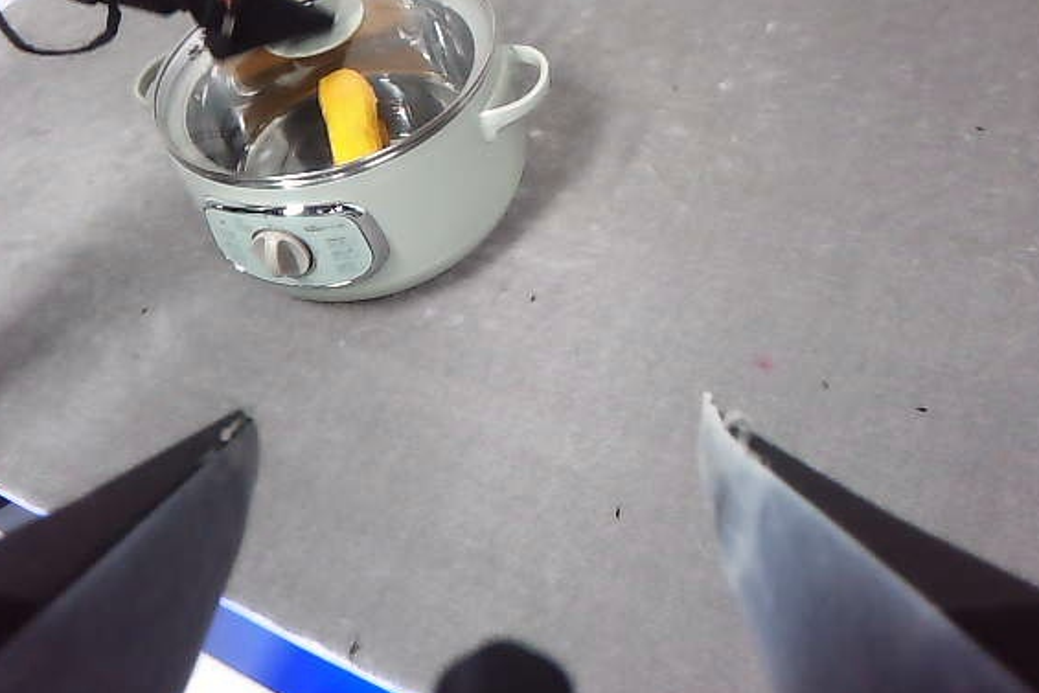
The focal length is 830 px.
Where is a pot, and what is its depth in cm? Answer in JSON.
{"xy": [320, 227], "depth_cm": 50.3}
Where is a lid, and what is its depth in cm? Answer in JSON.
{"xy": [239, 118], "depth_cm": 60.5}
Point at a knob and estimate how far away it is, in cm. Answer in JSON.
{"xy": [284, 254], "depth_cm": 51.4}
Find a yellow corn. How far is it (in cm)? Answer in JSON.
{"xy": [357, 131], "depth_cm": 59.2}
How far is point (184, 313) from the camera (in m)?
0.620
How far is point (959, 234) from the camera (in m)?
0.541
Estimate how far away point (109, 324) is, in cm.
62.6
